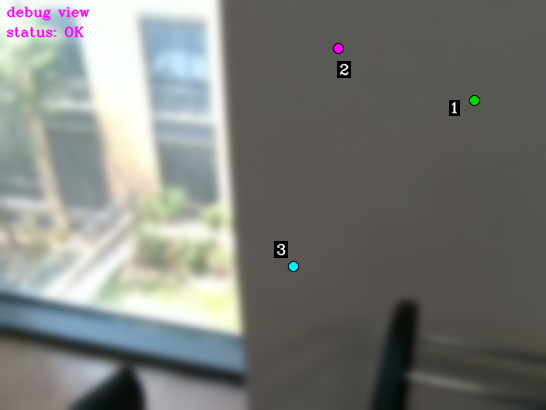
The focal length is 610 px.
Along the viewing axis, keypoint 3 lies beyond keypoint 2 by 4.4 inches.
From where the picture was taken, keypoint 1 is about 19.4 inches away.
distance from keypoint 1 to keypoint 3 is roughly 9.6 inches
